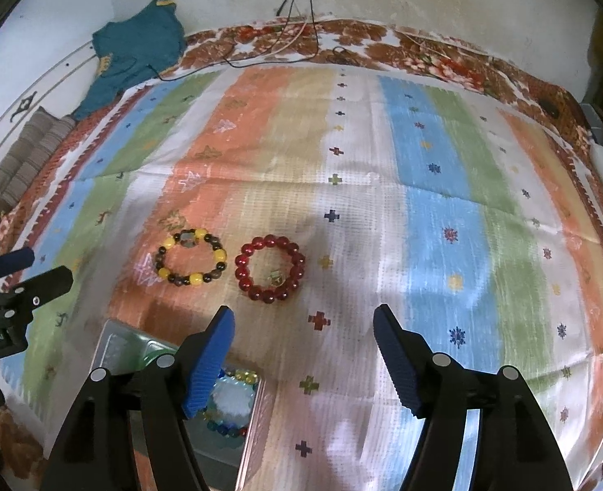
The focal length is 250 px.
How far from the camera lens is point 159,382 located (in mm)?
62

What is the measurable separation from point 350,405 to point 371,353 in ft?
0.161

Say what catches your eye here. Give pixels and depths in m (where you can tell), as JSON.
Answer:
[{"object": "red bead bracelet", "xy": [270, 267]}, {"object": "yellow-and-dark bead bracelet", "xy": [192, 262]}, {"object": "metal tin", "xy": [115, 342], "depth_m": 0.161}]

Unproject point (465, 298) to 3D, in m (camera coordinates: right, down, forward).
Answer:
(0.171, 0.055, 0.220)

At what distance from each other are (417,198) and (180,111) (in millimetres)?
465

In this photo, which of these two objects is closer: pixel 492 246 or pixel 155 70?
pixel 492 246

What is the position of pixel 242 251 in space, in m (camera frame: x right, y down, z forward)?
(-0.060, 0.006, 0.254)

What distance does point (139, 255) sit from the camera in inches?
9.98

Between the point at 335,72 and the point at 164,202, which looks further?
the point at 335,72

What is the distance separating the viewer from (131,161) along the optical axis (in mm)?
350

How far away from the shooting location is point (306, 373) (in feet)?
0.619

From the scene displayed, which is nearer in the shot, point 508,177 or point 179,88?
point 508,177

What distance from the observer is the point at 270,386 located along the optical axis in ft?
0.624

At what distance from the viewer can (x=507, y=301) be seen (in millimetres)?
213

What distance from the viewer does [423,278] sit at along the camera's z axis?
0.766ft

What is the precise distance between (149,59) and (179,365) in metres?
0.948

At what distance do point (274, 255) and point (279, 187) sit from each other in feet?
0.295

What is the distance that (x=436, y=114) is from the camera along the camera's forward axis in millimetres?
396
